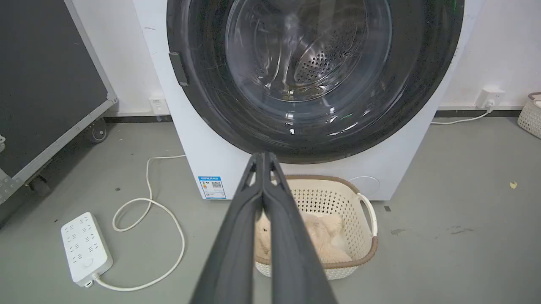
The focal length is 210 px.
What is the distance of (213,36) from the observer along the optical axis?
37.3cm

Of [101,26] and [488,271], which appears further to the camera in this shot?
[101,26]

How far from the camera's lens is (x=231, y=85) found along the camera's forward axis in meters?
0.432

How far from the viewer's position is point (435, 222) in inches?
24.01

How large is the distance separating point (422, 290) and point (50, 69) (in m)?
1.396

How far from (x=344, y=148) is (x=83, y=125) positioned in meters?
1.095

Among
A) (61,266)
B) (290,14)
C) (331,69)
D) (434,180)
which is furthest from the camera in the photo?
(434,180)

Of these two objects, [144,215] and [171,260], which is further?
[144,215]

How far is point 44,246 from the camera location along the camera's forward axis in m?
0.613

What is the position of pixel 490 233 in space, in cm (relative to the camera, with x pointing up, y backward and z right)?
(-25.4, -56.7, 65.1)

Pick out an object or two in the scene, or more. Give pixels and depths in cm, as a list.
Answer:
- black wheeled case (46, 85): 73.3 cm
- perforated steel drum (315, 69): 44.7 cm

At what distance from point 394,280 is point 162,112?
1.207m

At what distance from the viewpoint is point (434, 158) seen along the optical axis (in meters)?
0.821

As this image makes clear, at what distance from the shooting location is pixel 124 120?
1179 millimetres

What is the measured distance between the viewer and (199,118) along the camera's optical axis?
0.482 metres

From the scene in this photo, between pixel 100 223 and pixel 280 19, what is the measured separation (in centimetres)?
81.8

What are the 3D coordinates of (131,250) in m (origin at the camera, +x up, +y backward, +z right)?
(-0.303, -0.595, -0.404)

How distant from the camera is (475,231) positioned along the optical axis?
576mm
